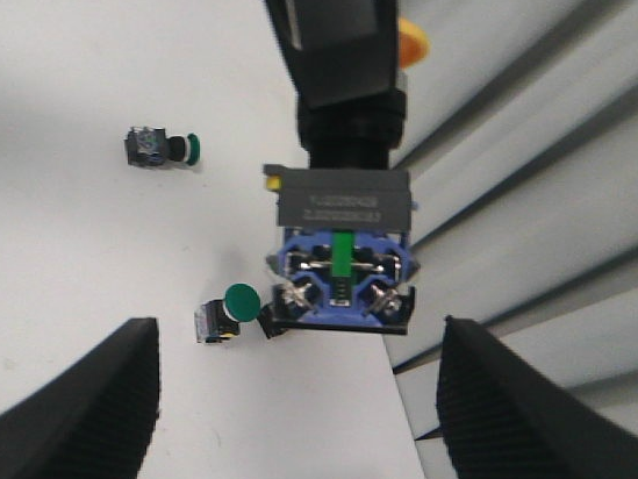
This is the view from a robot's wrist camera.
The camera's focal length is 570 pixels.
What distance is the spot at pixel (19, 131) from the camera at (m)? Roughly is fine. 0.56
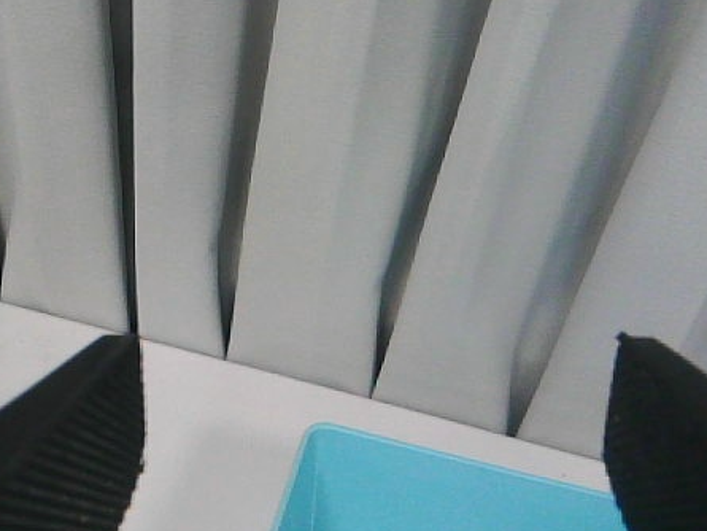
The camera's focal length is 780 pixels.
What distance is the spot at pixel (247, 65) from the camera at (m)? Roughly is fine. 0.52
